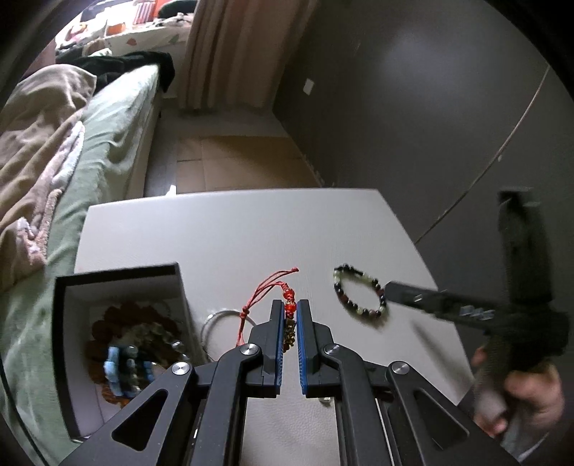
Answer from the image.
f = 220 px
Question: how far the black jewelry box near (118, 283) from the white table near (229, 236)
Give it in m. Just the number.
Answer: 0.123

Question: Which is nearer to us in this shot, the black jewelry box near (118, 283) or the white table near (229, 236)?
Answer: black jewelry box

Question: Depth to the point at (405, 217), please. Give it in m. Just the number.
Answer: 0.658

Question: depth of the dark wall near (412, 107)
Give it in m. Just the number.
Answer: 0.528

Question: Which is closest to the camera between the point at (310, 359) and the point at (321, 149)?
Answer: point at (310, 359)

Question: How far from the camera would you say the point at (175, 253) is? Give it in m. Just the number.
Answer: 0.192

